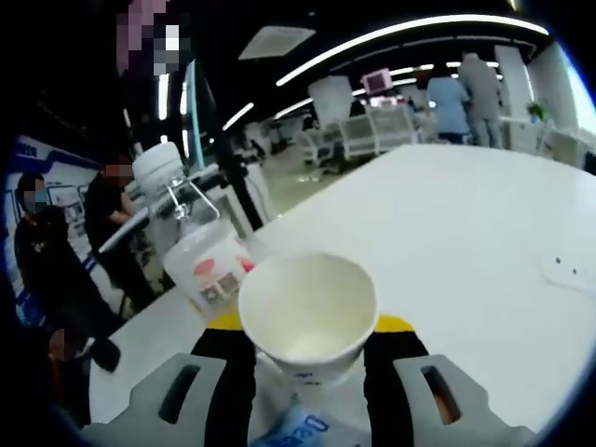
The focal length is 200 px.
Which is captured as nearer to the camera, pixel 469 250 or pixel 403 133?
pixel 469 250

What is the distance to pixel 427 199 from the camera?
0.29m

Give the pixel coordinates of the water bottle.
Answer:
(196, 268)

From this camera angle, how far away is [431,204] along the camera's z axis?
27.3 cm

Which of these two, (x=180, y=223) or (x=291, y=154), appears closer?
(x=180, y=223)

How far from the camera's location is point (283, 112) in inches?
174.14

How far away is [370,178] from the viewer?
0.46m

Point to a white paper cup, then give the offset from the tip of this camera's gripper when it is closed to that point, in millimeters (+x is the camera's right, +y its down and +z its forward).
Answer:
(308, 313), offset (-11, -2, -12)

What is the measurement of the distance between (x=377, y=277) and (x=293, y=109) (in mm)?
5235

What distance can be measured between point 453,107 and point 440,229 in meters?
2.18

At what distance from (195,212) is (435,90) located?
8.092 ft

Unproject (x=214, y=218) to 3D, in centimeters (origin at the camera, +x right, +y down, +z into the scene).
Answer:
(-5.4, -0.5, 10.6)

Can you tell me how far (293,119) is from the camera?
4495mm

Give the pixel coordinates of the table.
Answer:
(465,213)

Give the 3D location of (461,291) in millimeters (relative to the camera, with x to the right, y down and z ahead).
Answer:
(141, 59, 134)

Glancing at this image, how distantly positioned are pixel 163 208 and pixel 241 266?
0.198 ft

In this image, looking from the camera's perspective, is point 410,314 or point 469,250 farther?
point 469,250

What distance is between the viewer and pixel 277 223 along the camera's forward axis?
39.1cm

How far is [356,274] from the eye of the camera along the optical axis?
10.1cm

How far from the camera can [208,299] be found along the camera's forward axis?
102 millimetres
